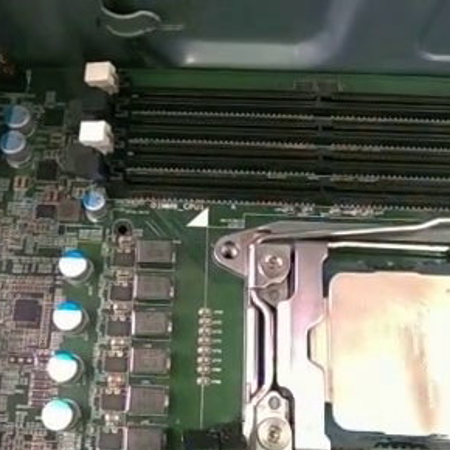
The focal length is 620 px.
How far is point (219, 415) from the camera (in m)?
0.168
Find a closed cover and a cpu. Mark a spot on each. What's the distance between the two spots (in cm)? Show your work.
Closed cover: at (294, 276), depth ≈ 17.6 cm
Cpu: at (401, 349), depth ≈ 16.6 cm
Offset in the image plane ≈ 3.3 cm
Depth offset = 17.6 - 16.6 = 1.0 cm
Total distance = √(offset in the image plane² + depth offset²) = √(3.3² + 1.0²) = 3.4 cm
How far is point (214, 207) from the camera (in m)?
0.189
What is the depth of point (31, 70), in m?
0.206
